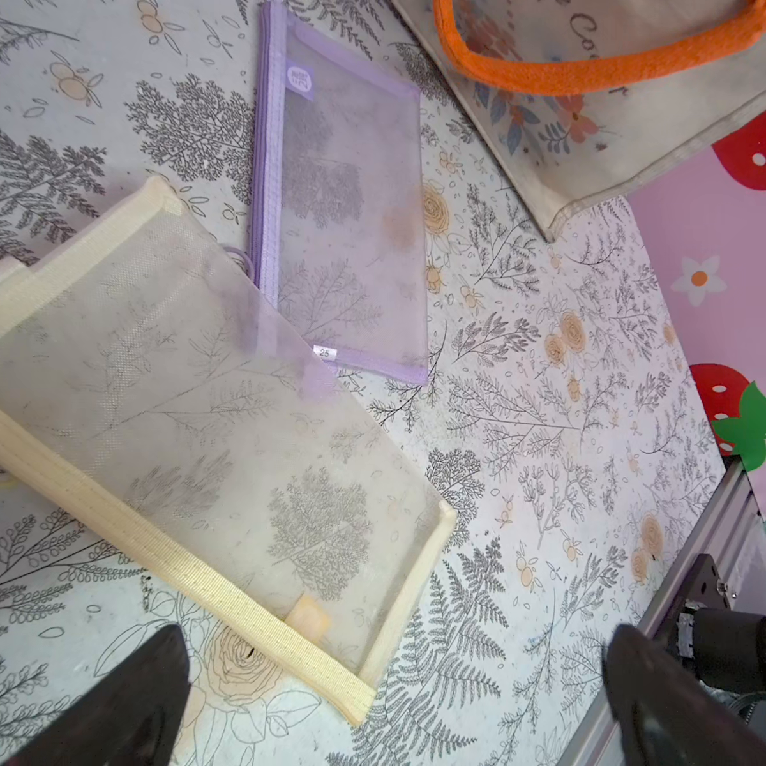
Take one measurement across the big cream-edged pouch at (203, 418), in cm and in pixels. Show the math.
Real size: about 12.2 cm
Edges: (117, 546), (276, 313)
Apparent size = sqrt((276 - 117)^2 + (546 - 313)^2) = 282 px
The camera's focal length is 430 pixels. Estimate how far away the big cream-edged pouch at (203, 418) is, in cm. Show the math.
Distance from the camera = focal length * real size / apparent size = 430 * 12.2 / 282 = 18.6 cm
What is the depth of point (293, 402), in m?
0.23
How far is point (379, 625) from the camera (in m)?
0.23
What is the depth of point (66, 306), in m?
0.18
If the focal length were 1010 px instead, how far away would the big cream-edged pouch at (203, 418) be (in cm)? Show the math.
Distance from the camera = focal length * real size / apparent size = 1010 * 12.2 / 282 = 43.7 cm
